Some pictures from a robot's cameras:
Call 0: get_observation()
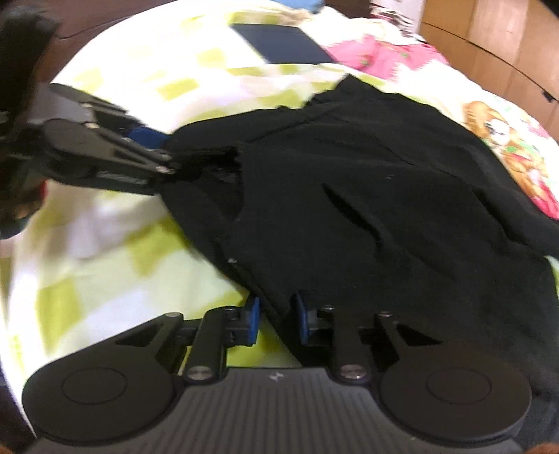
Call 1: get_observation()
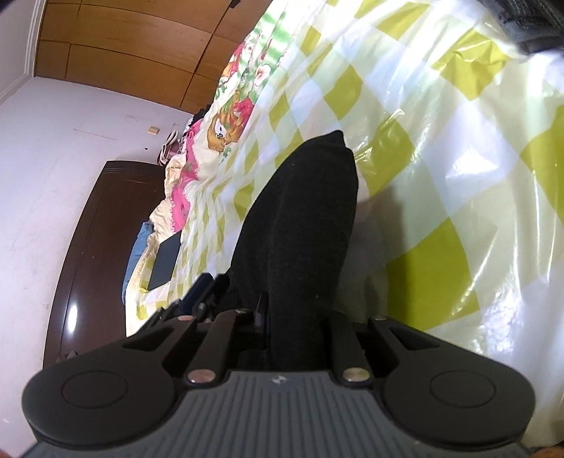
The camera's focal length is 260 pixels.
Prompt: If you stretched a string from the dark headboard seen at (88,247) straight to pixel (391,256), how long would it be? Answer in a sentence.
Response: The straight-line distance between the dark headboard seen at (88,247) and pixel (391,256) is 1450mm.

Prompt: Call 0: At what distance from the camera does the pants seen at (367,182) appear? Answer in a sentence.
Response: The pants seen at (367,182) have a depth from the camera of 187mm.

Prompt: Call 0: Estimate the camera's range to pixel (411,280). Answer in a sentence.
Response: The z-distance from the camera to pixel (411,280) is 154mm.

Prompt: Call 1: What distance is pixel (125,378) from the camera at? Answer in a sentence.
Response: The distance between the camera and pixel (125,378) comes out to 50mm.

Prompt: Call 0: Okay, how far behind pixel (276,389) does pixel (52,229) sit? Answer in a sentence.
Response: The front-to-back separation from pixel (276,389) back to pixel (52,229) is 143mm.

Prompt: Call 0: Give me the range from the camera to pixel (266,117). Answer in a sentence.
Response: Pixel (266,117) has a depth from the camera of 203mm.

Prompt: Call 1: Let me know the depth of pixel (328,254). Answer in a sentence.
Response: Seen from the camera, pixel (328,254) lies at a depth of 101mm.

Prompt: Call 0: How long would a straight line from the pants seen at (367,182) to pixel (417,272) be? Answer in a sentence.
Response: Measured in 3D, the distance from the pants seen at (367,182) to pixel (417,272) is 77mm.

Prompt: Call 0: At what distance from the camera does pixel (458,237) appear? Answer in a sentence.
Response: The scene depth at pixel (458,237) is 175mm.

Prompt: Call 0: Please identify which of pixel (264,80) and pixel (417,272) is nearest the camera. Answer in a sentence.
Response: Between pixel (264,80) and pixel (417,272), the lens is nearest to pixel (417,272).

